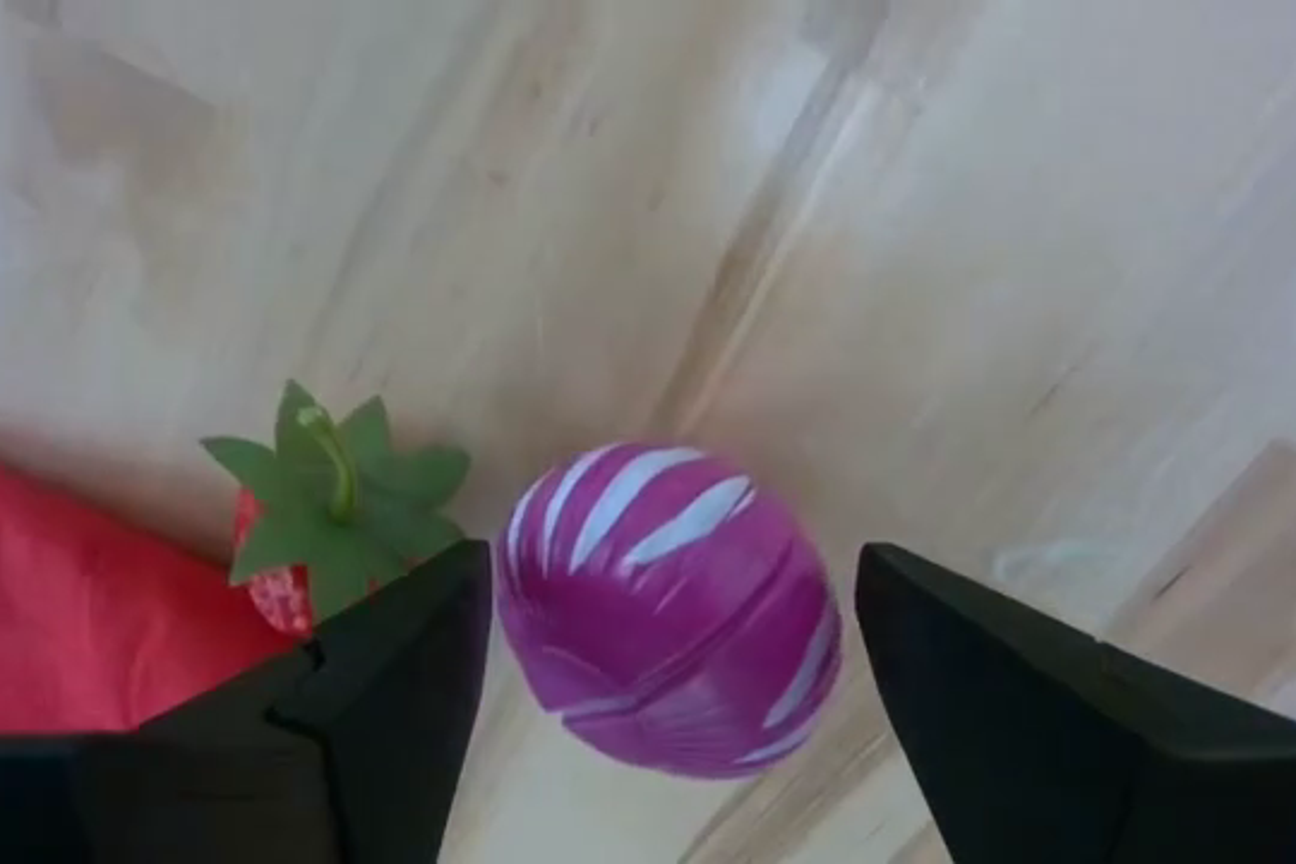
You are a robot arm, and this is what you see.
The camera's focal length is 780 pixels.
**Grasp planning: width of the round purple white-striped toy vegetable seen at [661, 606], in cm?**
~4.6 cm

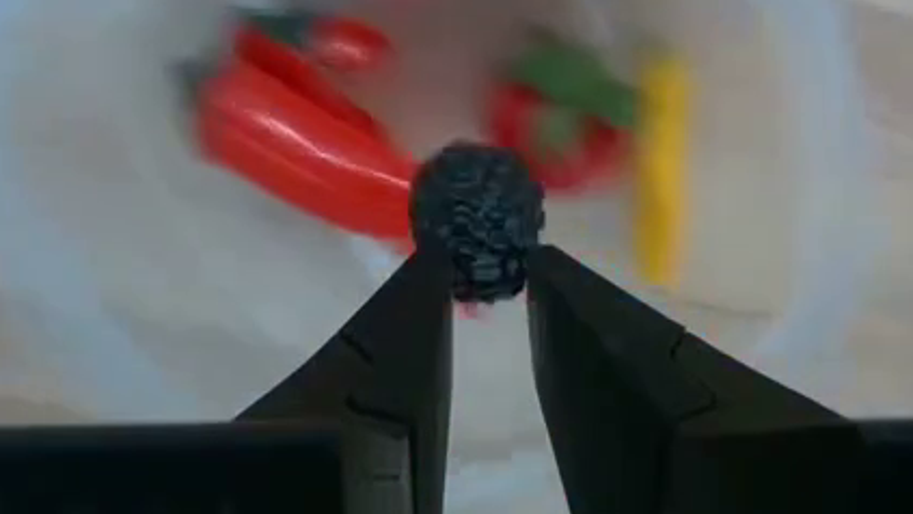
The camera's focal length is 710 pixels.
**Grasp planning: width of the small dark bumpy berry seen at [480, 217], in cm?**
~2.2 cm

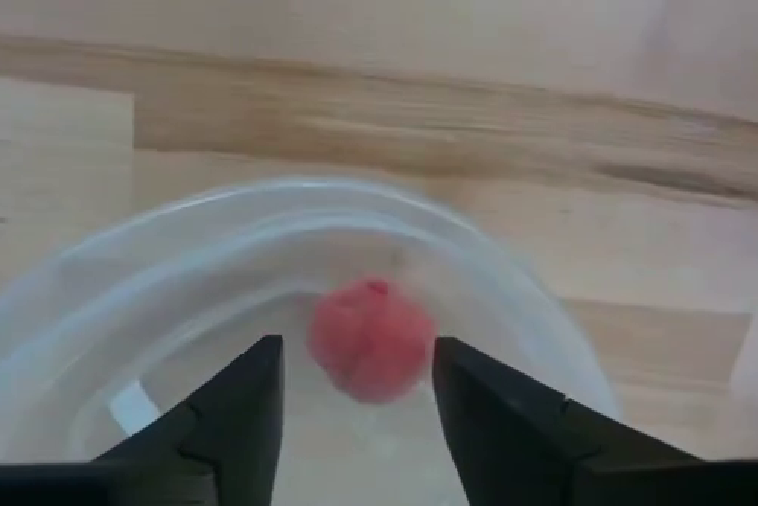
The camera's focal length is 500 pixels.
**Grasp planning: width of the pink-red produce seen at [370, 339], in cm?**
~3.3 cm

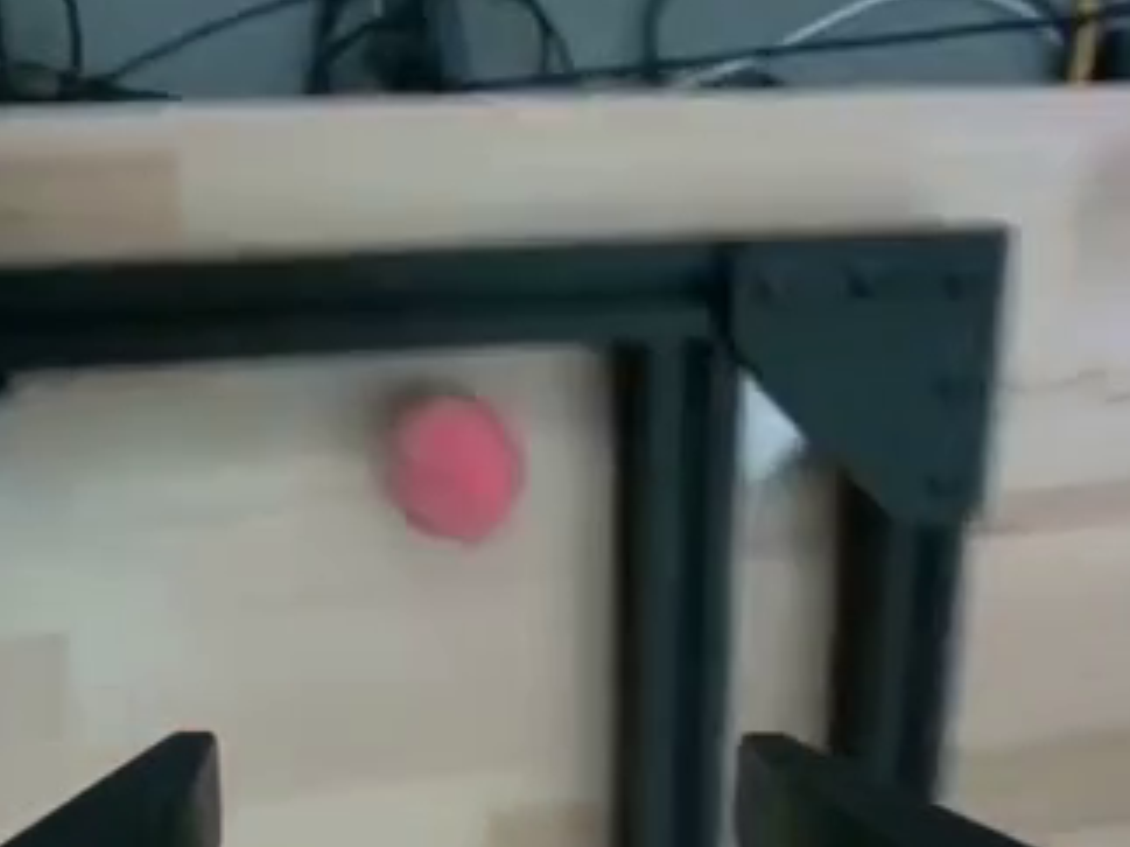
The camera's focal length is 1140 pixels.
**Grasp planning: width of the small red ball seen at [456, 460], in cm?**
~2.8 cm

